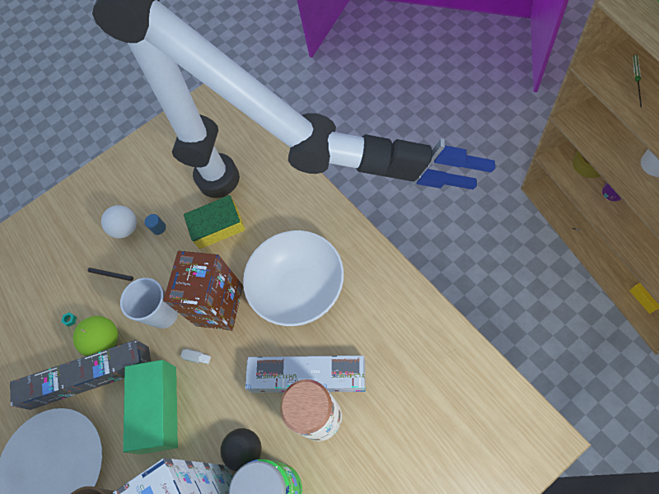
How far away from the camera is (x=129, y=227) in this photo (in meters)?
0.900

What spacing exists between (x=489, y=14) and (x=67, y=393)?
2.172 metres

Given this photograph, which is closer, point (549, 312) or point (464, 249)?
point (549, 312)

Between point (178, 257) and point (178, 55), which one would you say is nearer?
point (178, 55)

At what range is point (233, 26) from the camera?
95.02 inches

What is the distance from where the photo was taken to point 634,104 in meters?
1.273

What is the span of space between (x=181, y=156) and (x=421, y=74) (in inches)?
61.71

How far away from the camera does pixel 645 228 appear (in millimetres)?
1561

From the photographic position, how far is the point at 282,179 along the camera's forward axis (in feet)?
3.085

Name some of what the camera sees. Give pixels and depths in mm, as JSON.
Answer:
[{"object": "ball", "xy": [240, 448], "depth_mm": 707}, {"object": "box", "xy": [203, 290], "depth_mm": 728}]

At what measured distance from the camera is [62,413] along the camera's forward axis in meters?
0.802

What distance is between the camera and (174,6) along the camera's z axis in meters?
2.518

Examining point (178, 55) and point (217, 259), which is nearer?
point (178, 55)

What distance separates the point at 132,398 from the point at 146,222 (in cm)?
29.7

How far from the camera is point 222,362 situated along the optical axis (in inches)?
32.16

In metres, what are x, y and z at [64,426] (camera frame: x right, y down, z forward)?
(-0.399, 0.270, 0.798)

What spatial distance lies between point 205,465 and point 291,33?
2085mm

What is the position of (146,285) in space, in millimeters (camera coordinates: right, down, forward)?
(-282, 59, 815)
